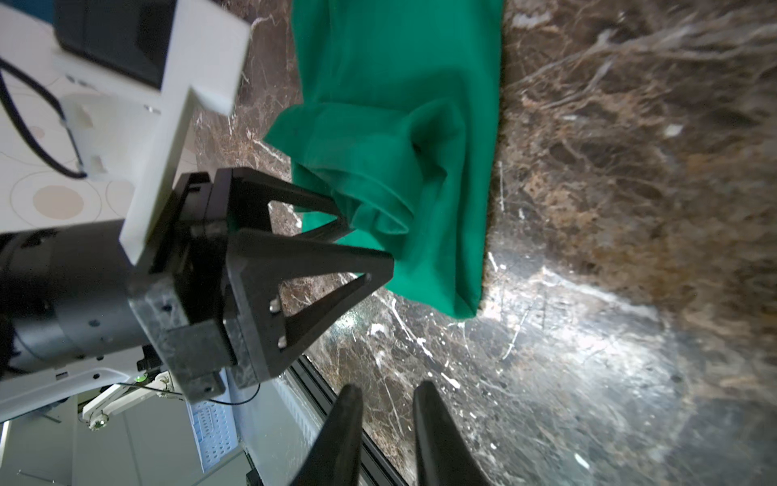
[request] To aim at the green cloth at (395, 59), where should the TCP go, across and up or down?
[reply] Right: 3 millimeters and up: 105 millimeters
